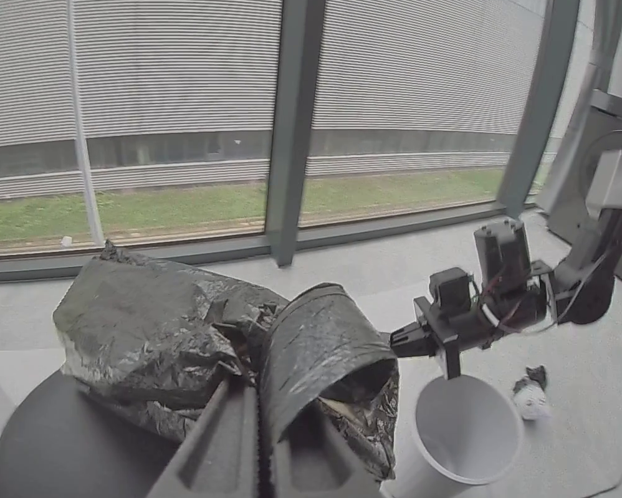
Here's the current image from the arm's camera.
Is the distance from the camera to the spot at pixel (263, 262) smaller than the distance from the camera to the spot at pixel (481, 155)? yes
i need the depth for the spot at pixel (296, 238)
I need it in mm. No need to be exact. 1172 mm
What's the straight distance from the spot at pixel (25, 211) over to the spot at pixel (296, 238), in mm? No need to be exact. 918 mm
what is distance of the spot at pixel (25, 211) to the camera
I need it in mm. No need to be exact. 749 mm
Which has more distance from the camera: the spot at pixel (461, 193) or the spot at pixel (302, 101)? the spot at pixel (461, 193)
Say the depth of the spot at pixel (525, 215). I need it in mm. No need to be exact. 1723 mm
